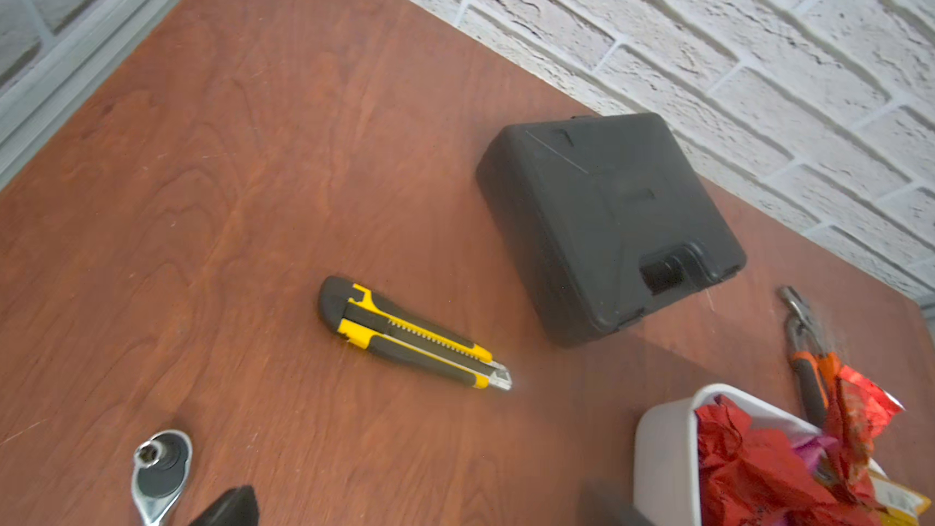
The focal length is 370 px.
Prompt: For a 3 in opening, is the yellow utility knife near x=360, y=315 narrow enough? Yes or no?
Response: Yes

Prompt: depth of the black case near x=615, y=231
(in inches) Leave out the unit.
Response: 13

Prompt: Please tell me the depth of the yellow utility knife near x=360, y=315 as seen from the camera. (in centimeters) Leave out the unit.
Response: 27

